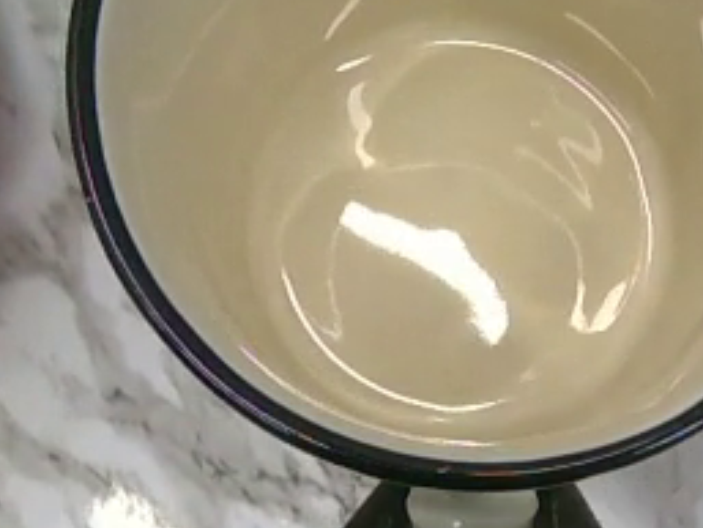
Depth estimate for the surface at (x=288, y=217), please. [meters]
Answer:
0.149 m.
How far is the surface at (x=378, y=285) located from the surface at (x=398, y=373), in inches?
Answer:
0.5 in.
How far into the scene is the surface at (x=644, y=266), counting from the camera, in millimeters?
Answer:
145 mm.
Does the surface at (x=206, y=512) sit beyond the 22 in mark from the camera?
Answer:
No.
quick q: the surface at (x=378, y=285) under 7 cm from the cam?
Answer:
No.
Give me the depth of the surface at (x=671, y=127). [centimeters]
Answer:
14.4 cm.
